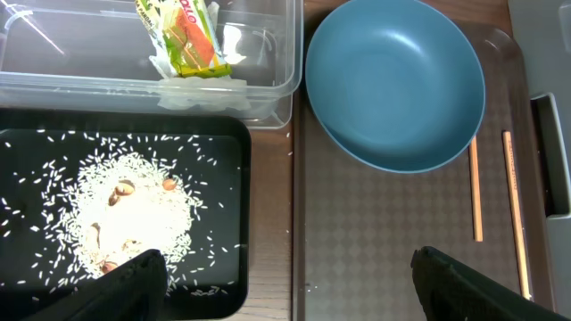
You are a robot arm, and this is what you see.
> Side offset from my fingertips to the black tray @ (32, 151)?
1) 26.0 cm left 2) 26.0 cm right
1
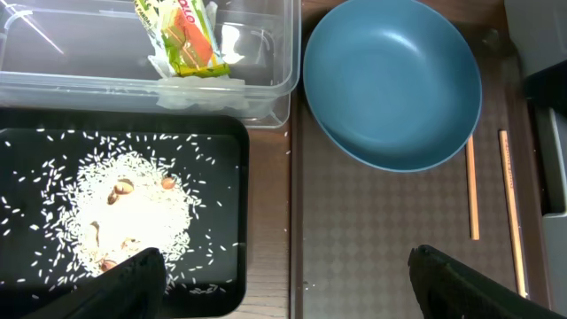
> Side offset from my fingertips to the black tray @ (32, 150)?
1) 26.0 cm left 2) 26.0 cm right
1
